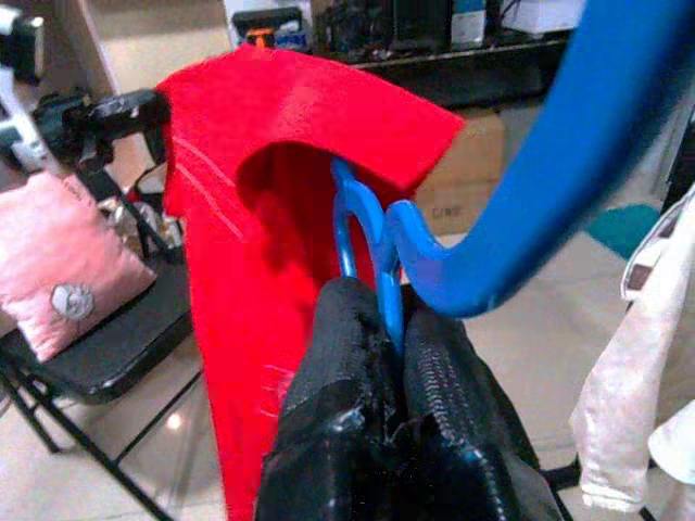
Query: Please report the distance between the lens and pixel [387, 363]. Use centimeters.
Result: 6.9 cm
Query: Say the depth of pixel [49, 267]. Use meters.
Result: 0.822 m
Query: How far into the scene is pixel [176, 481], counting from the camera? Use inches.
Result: 41.1 in
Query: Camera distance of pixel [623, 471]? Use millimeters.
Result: 419 mm
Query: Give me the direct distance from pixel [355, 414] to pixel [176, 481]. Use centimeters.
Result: 119.0 cm
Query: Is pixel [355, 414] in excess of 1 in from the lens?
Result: yep
